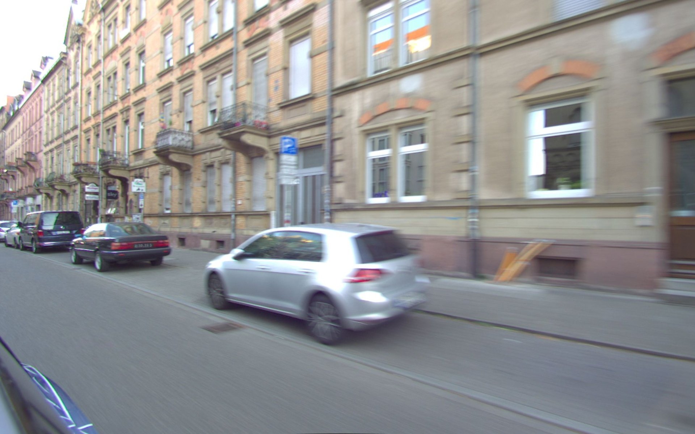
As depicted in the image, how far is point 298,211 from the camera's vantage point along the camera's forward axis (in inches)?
481

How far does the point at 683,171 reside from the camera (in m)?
6.09

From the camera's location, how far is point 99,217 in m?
24.9

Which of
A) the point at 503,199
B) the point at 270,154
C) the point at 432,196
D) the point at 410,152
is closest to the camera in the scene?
the point at 503,199

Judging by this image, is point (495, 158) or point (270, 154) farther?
point (270, 154)

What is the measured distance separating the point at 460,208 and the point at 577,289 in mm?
2682

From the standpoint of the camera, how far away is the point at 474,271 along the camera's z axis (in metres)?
7.87

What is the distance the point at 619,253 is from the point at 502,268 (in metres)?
2.01

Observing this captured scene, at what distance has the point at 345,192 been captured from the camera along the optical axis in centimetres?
1041

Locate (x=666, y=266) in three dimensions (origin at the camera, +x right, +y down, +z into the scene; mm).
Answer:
(5357, 809, 5968)

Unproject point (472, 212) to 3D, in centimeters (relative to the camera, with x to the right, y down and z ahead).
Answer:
(290, -7, 803)

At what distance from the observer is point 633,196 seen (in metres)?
6.28

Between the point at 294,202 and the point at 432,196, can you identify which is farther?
the point at 294,202

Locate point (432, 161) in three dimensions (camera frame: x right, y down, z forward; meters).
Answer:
(2.59, -1.52, 10.33)

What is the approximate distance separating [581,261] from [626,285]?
75cm

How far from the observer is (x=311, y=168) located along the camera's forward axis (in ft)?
38.8

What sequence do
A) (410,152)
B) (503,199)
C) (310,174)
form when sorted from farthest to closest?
1. (310,174)
2. (410,152)
3. (503,199)

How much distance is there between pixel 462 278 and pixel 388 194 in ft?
9.87

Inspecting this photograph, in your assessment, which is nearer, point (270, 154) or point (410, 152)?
point (410, 152)

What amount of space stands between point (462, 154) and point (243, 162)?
8858 mm

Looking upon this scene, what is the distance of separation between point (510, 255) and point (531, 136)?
2.48 meters

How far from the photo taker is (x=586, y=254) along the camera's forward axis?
668 cm

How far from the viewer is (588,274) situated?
6696mm
